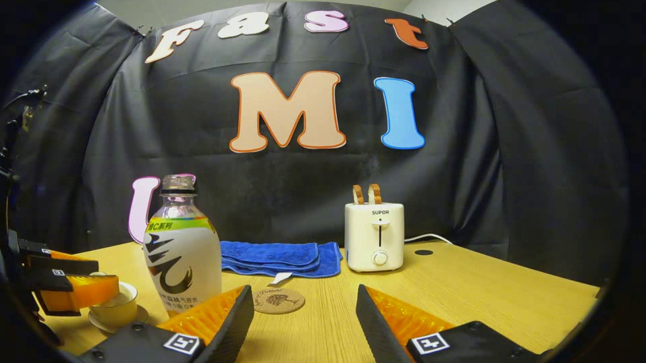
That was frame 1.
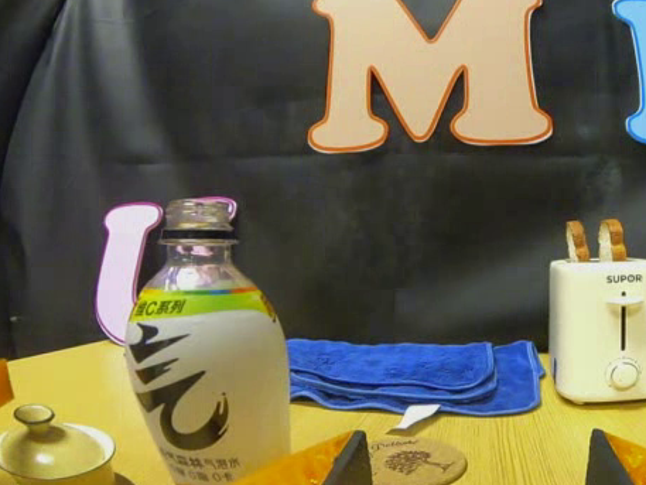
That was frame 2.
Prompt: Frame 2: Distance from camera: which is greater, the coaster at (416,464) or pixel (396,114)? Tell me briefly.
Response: Pixel (396,114).

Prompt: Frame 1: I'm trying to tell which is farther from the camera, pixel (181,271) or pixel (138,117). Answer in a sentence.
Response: Pixel (138,117) is farther.

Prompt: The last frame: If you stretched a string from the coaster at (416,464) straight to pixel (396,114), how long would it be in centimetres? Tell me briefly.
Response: Straight line: 57.9cm.

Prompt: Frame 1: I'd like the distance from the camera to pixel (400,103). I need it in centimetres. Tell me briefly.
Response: Around 73.7cm.

